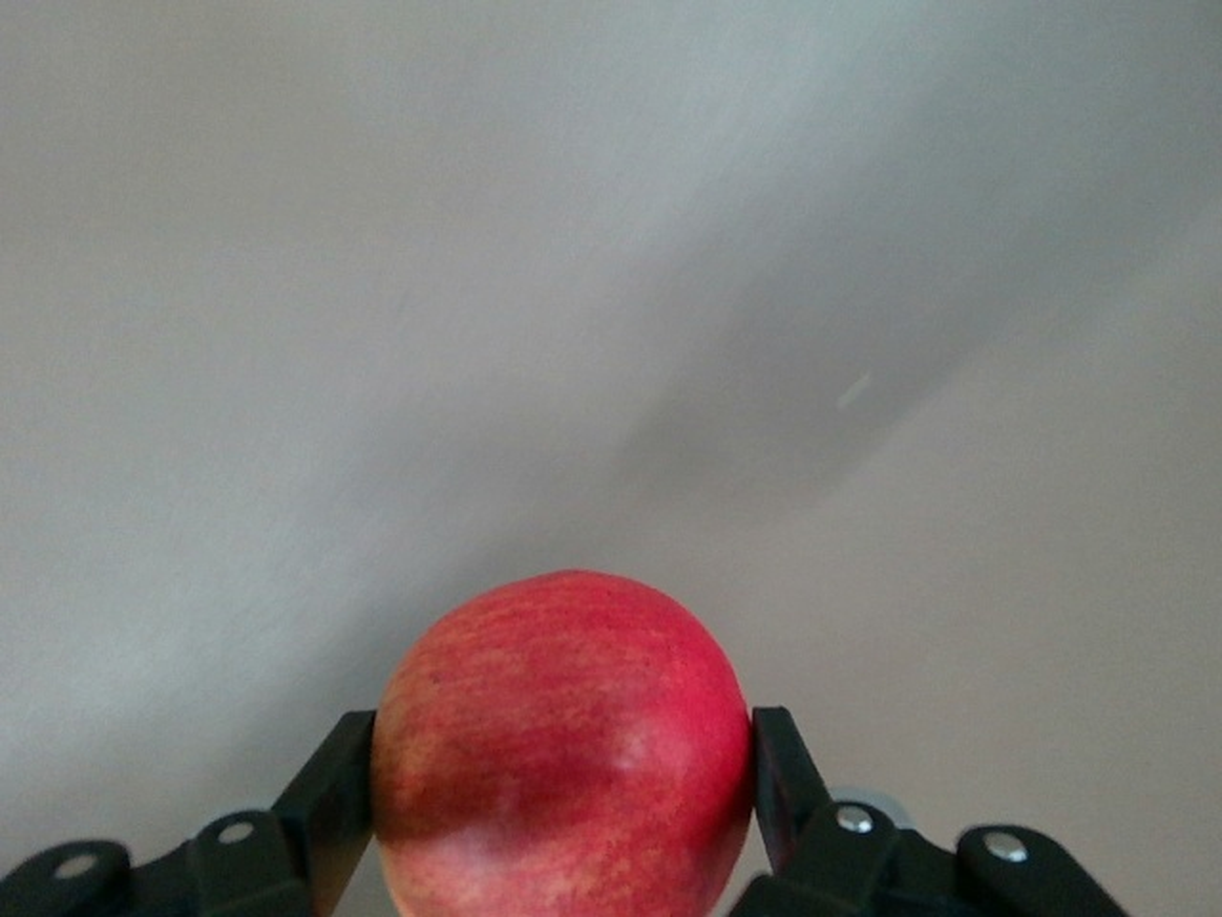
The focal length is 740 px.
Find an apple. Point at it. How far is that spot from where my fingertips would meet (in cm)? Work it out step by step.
Where the fingertips would meet: pixel (567, 730), depth ~ 16.4 cm
Apple: pixel (562, 759), depth ~ 12.0 cm
Ahead = object depth - fingertip depth = 12.0 - 16.4 = -4.4 cm
Right of the fingertips ~ 0.2 cm
Down from the fingertips ~ -1.1 cm
Straight-line distance = sqrt(ahead**2 + right**2 + down**2) = sqrt((-4.4)**2 + 0.2**2 + (-1.1)**2) = 4.5 cm
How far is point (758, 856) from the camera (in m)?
0.295
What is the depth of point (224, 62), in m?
0.250
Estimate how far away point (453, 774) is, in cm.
12.2
